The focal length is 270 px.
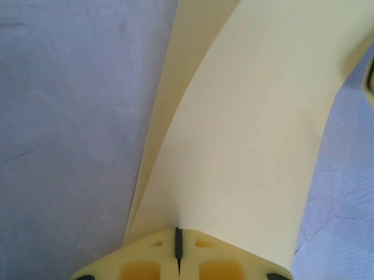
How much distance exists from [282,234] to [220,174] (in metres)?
0.066

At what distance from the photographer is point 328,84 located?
140mm

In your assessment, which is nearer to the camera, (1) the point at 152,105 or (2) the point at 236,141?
(1) the point at 152,105

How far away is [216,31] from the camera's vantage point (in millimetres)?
86

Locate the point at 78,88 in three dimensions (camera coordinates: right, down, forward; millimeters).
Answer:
(-26, -12, 64)

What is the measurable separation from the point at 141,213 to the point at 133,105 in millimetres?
33

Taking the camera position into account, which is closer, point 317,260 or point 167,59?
point 167,59

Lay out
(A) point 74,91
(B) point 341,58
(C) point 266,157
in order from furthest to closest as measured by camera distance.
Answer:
(B) point 341,58, (C) point 266,157, (A) point 74,91

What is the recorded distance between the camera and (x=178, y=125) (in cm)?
8.4

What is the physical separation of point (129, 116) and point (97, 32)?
0.073ft

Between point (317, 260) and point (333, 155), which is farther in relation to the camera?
point (317, 260)

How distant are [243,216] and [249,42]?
6.9 centimetres

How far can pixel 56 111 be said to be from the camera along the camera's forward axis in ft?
0.203

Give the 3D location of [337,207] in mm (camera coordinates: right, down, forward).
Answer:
(101, 45, 186)

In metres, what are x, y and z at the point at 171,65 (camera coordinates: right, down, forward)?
(-0.004, -0.022, 0.079)

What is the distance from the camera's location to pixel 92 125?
0.068m

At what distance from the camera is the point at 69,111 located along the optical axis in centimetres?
6.4

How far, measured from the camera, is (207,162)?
0.313 feet

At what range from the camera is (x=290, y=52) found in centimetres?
11.4

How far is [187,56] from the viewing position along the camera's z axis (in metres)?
0.081

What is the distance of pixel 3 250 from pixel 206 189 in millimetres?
62

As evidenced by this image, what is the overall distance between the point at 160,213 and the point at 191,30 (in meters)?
0.057

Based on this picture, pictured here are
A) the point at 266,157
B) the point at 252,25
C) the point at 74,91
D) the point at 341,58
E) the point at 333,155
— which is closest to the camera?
the point at 74,91
